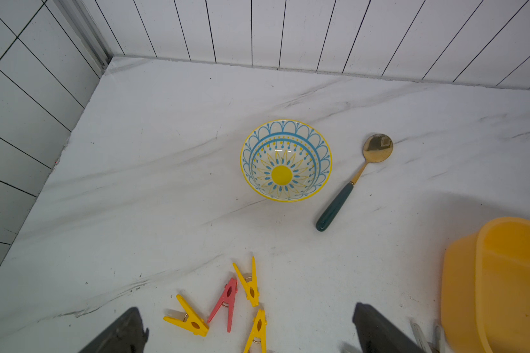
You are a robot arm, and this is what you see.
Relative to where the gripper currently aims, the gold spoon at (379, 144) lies 21 centimeters to the right and 0 centimeters up.
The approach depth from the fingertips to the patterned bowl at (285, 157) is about 26 centimeters.
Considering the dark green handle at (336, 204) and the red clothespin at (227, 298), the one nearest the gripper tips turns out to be the red clothespin.
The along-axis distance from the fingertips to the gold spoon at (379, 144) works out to 26 centimeters.
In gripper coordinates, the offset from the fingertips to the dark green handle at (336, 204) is 13 centimeters to the right, 6 centimeters down and 20 centimeters forward.
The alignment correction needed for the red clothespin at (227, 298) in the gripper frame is 2 centimeters to the left and 14 centimeters down.
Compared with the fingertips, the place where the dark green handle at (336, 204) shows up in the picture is higher.
